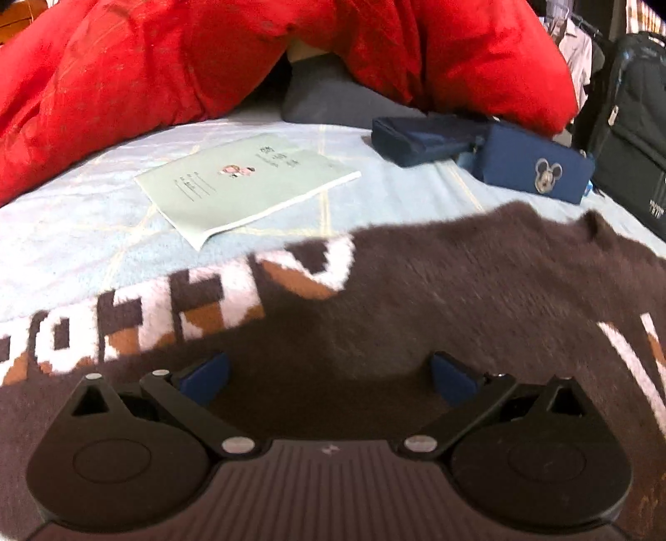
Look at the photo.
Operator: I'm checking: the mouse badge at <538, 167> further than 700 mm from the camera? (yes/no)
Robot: No
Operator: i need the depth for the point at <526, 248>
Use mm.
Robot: ~209 mm
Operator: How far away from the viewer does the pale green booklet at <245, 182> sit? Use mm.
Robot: ~274 mm
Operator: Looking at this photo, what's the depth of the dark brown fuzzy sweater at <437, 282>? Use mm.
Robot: ~175 mm
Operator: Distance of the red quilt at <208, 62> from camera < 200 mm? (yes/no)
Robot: No
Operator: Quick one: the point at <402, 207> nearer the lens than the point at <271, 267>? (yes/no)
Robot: No
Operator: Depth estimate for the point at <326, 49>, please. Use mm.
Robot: ~335 mm
